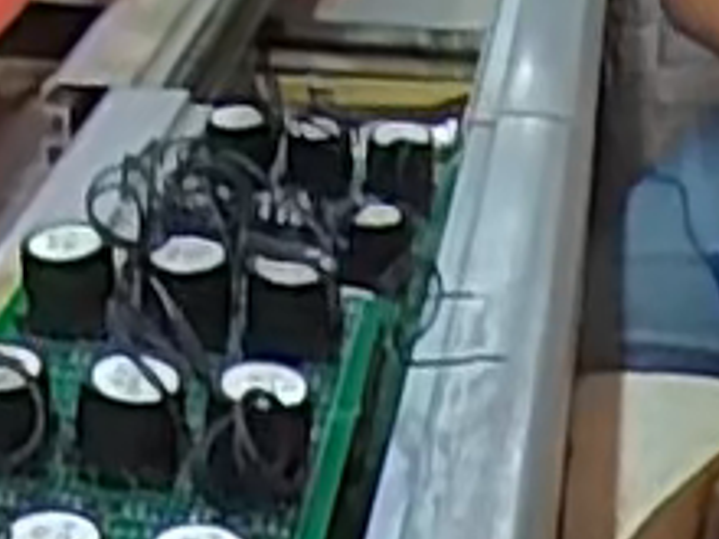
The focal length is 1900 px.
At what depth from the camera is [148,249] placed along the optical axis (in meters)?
0.521

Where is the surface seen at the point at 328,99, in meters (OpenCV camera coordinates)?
(-0.015, -0.085, 0.946)

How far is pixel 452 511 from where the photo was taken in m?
0.520

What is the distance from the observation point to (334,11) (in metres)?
1.048

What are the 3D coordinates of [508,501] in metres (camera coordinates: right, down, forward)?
(0.040, 0.063, 0.520)

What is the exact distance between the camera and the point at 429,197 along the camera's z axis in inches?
27.18

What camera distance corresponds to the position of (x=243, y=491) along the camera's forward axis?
436 millimetres

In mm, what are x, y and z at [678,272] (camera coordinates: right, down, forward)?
(176, 2, 1060)

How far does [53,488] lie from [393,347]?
14.8cm

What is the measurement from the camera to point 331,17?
1.037 m

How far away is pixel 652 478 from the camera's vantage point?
947 mm

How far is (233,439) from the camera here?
439mm

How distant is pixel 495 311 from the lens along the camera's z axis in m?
0.605
